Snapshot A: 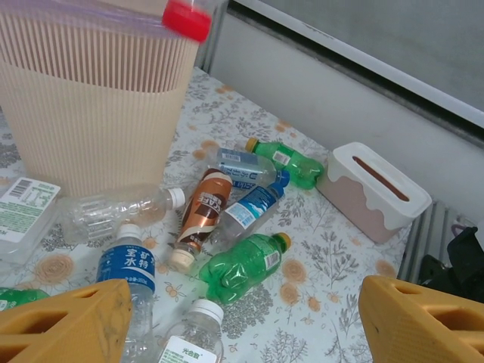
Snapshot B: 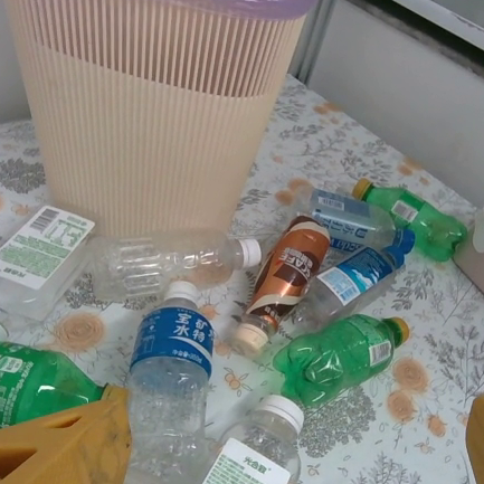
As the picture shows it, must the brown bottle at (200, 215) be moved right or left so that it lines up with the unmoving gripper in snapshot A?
right
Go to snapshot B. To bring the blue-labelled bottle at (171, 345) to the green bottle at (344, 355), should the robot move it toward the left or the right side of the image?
right
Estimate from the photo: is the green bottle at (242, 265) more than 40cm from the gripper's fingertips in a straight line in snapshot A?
no
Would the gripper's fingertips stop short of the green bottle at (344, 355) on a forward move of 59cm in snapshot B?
no
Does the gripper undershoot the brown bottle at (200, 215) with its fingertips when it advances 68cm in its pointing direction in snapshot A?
no
